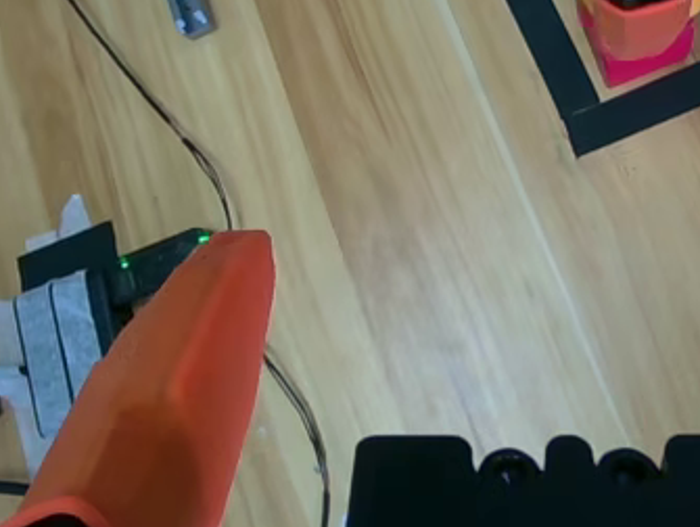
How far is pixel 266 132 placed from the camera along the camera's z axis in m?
0.414

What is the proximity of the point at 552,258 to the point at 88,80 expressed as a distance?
262 mm

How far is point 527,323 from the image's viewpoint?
362 millimetres

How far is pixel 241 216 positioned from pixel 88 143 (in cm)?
9.7

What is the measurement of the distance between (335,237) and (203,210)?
2.78 inches

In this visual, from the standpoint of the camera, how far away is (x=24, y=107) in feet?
1.517

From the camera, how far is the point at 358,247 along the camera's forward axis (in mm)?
392

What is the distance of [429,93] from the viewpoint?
389 mm

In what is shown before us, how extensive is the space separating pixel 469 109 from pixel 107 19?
20.5cm

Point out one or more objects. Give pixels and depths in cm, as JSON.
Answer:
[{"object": "tape square", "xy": [538, 26], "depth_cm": 37.5}]

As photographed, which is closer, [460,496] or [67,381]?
[460,496]

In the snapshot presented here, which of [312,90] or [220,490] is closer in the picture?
[220,490]

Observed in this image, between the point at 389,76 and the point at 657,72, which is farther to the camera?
the point at 389,76

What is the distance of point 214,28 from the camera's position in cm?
43.0

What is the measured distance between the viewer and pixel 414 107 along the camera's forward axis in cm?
39.1

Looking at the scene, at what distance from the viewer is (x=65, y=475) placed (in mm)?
95

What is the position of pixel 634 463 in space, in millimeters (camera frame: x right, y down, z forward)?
(29, 20, 81)

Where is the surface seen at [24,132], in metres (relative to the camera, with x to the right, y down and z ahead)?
(-0.171, -0.070, 0.460)
